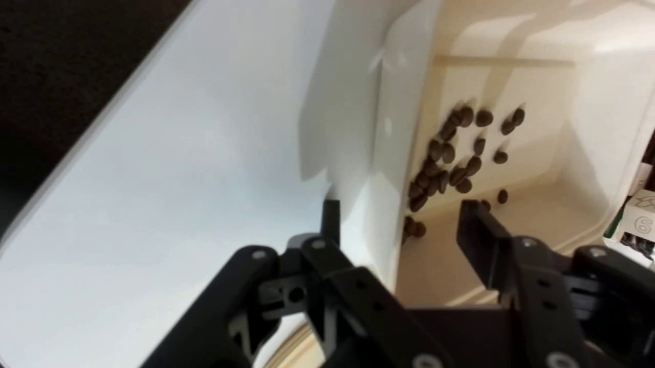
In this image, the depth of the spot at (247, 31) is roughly 13.0 centimetres.
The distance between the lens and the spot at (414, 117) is 12.7 centimetres.
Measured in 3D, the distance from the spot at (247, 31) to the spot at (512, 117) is 17.1 centimetres.
